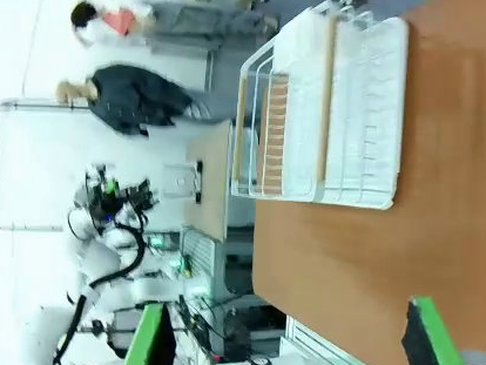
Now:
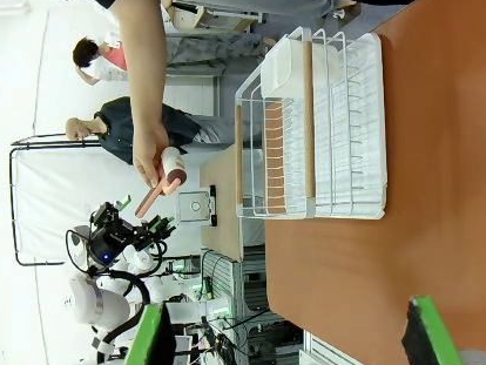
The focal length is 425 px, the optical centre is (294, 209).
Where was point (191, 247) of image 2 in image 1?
[172, 222]
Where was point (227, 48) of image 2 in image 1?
[226, 23]
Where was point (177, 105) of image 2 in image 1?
[171, 75]
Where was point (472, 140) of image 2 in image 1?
out of view
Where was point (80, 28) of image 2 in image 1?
out of view
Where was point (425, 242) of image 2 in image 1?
[435, 237]
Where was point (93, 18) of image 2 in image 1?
out of view
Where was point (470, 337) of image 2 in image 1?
[475, 338]
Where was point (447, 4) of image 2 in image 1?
out of view
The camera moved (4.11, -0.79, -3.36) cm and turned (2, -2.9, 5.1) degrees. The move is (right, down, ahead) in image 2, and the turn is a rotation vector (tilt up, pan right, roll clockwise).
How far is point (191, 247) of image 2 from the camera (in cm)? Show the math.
Same point in image 1: (172, 222)
Lens distortion: small
Corrected for the turn = (172, 222) rotated by (-2, 2.9, -5.1) degrees = (197, 246)
Shift in x = 197 - 191 = 6 px, too small to triangulate
Depth by eye: about 305.8 cm
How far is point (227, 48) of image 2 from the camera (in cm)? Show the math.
Same point in image 1: (226, 23)
Lens distortion: too large to triangulate
Depth by eye: about 290.6 cm
